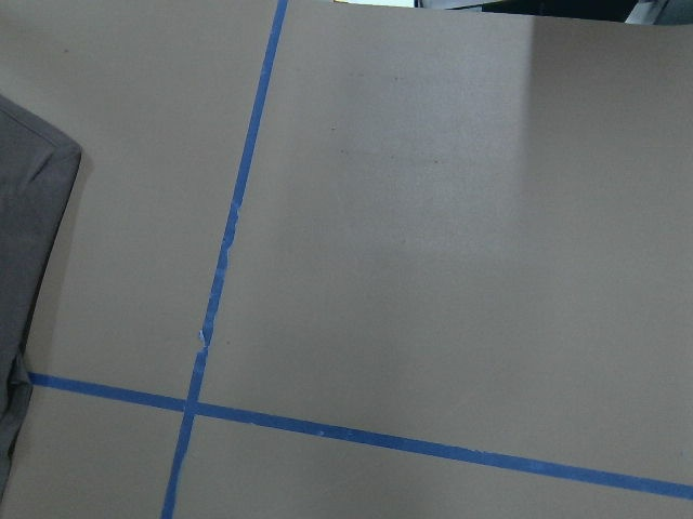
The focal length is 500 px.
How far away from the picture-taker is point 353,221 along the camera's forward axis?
0.445 m

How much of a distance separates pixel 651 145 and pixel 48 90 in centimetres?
57.9

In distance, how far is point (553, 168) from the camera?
0.440m

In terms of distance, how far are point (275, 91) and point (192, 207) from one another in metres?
0.137

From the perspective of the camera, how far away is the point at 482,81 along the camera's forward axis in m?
0.465

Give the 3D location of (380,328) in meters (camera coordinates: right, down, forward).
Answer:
(0.028, 0.059, 0.421)

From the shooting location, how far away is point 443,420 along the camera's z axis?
400 millimetres

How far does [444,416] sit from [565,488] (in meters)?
0.103

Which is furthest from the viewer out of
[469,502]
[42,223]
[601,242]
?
[42,223]

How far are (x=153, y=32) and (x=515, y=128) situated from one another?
37.3 cm

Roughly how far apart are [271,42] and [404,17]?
0.133m

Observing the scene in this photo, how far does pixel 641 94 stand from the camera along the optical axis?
17.65 inches

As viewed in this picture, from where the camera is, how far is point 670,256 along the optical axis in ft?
1.357

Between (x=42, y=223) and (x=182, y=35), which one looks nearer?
(x=42, y=223)

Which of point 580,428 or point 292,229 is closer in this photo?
point 580,428

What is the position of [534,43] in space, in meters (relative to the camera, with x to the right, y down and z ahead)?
(0.175, -0.201, 0.469)

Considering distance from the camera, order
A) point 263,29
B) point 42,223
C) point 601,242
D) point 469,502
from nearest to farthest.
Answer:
1. point 469,502
2. point 601,242
3. point 42,223
4. point 263,29

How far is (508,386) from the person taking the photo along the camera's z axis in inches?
15.82

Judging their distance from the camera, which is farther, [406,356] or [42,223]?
[42,223]

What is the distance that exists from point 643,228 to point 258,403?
35.5 cm

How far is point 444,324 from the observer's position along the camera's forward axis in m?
0.417

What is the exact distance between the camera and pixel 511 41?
472 millimetres

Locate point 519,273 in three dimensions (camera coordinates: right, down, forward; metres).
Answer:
(0.144, 0.013, 0.422)
